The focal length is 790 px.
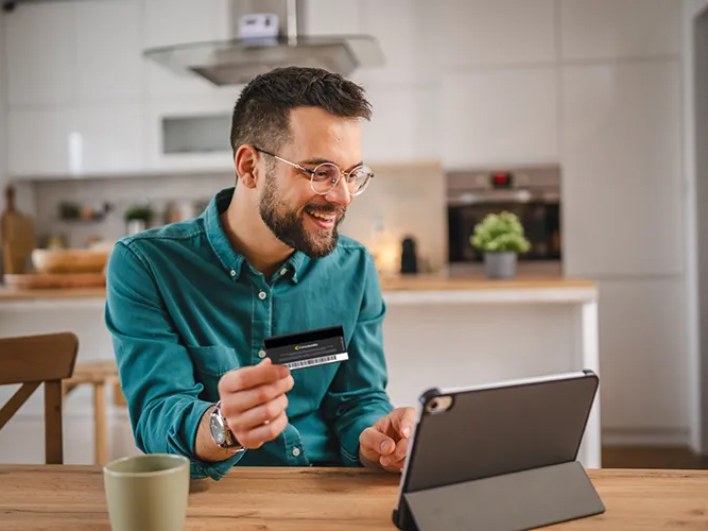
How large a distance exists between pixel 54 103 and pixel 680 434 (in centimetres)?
399

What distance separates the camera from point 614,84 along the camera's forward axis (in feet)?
13.6

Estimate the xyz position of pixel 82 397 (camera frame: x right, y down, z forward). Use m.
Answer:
(-1.13, 0.55, 3.30)

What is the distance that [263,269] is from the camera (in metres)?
1.46

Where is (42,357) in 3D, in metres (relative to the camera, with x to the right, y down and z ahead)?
(-0.57, 0.17, 1.47)

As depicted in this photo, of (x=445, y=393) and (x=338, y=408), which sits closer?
(x=445, y=393)

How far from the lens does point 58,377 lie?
147 cm

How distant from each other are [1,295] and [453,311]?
1749mm

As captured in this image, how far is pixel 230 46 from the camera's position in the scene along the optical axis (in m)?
3.65

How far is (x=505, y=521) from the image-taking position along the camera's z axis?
2.76 ft

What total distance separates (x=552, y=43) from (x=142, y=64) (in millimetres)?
2316

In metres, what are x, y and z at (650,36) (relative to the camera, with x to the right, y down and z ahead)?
(1.54, -1.19, 4.13)

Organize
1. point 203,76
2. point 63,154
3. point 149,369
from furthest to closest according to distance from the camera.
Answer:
point 63,154, point 203,76, point 149,369

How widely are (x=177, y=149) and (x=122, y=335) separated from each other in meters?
3.48

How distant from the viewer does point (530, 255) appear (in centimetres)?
433

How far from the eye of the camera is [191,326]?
1370mm

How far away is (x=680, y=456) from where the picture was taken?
3910mm

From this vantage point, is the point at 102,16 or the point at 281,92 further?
the point at 102,16

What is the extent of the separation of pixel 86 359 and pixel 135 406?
2.11m

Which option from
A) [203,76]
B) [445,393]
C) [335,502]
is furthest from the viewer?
[203,76]

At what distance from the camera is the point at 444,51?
14.1ft

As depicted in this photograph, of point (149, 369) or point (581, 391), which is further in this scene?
point (149, 369)

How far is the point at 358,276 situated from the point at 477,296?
1.52 metres
